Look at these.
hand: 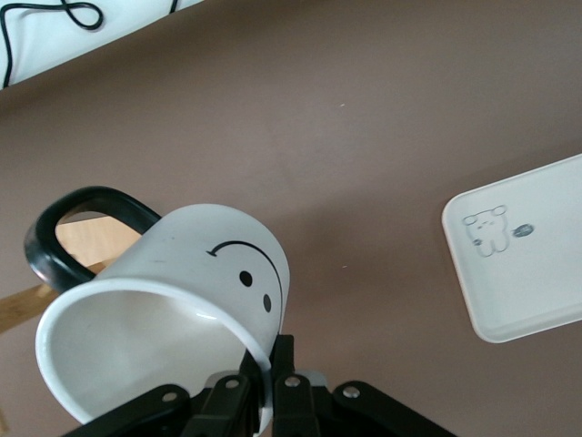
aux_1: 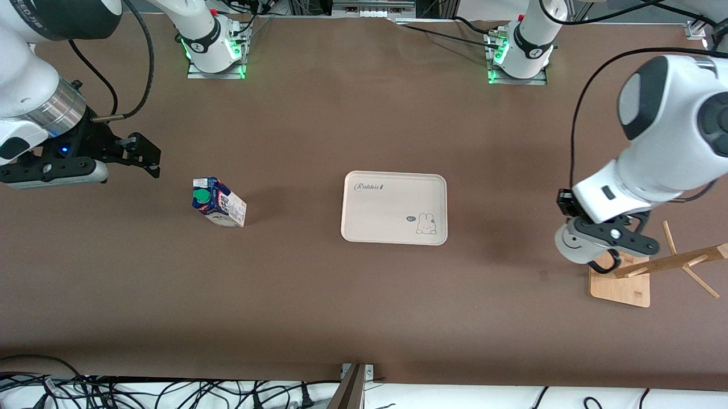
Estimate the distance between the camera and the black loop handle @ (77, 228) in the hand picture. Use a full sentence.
The camera depth at the black loop handle @ (77, 228) in the hand picture is 0.50 metres.
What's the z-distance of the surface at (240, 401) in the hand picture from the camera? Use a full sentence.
From the lens, the surface at (240, 401) in the hand picture is about 0.11 metres away.
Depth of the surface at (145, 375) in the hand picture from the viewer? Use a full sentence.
The distance from the camera to the surface at (145, 375) in the hand picture is 0.17 metres.
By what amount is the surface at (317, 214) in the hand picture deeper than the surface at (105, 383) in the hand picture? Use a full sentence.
The difference in camera distance, the surface at (317, 214) in the hand picture minus the surface at (105, 383) in the hand picture, is 0.34 metres.
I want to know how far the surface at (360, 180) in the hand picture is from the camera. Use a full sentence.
The surface at (360, 180) in the hand picture sits 0.48 metres from the camera.
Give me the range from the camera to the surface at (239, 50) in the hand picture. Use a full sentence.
The camera sees the surface at (239, 50) in the hand picture at a depth of 0.47 metres.
